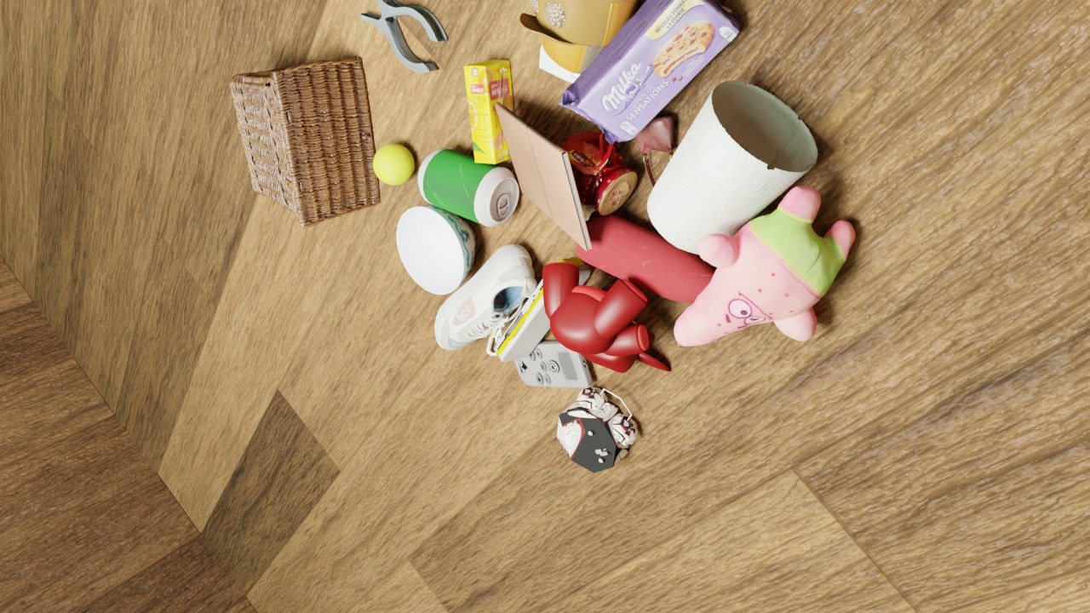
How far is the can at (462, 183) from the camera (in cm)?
115.5
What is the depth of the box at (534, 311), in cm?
116.3
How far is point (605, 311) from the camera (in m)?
1.01
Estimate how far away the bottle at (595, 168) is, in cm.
100.6
